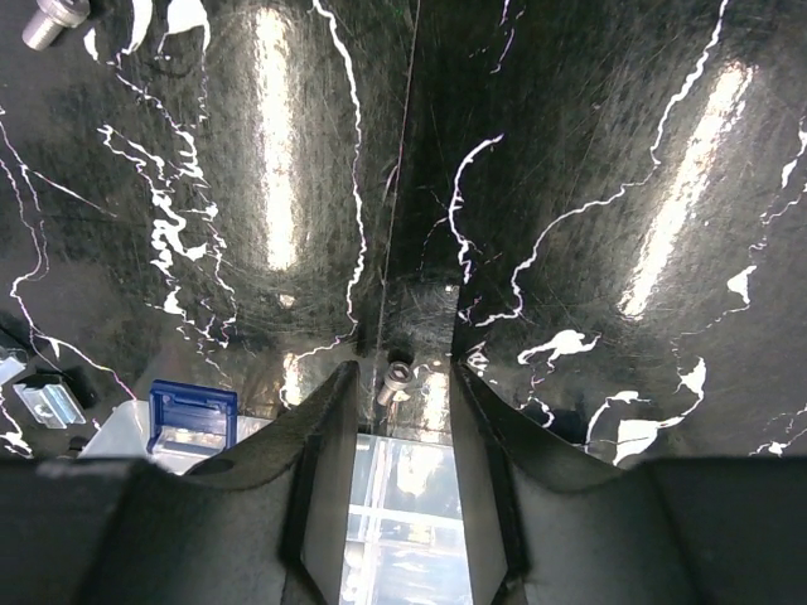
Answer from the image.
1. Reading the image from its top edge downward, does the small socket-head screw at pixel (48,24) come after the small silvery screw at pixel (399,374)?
no
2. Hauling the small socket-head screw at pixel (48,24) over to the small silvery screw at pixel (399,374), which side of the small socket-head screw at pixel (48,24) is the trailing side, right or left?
left
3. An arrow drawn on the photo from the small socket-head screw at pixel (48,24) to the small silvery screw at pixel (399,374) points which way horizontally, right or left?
right
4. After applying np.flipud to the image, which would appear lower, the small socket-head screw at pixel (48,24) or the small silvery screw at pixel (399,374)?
the small socket-head screw
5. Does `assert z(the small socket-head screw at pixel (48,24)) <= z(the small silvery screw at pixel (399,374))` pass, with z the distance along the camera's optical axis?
yes
